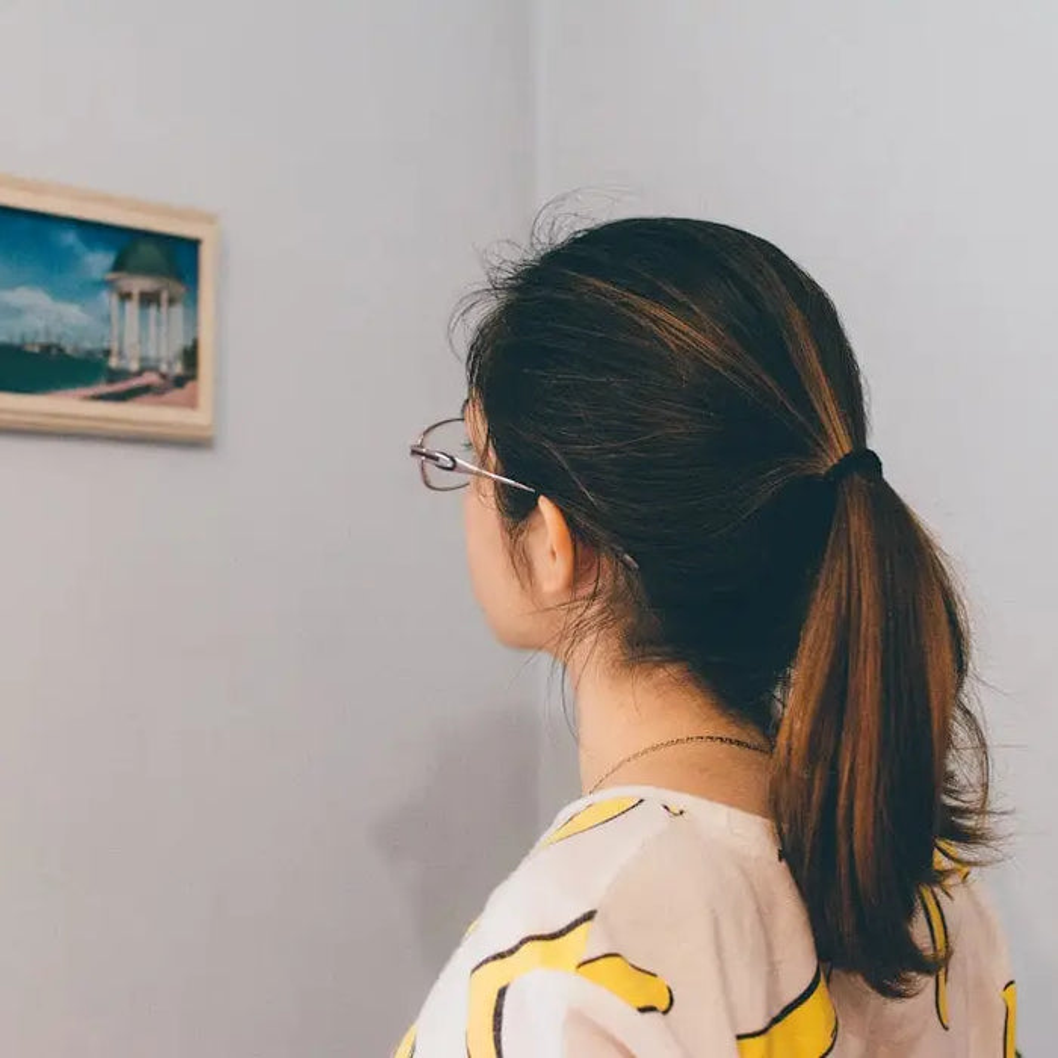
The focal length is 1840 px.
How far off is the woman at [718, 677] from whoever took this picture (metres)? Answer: 1.01 meters
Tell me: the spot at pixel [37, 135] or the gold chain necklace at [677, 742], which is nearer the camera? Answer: the gold chain necklace at [677, 742]
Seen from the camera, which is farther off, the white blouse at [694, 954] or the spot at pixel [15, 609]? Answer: the spot at pixel [15, 609]
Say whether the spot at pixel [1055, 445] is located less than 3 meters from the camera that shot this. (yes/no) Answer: yes
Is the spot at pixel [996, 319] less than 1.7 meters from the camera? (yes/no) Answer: yes
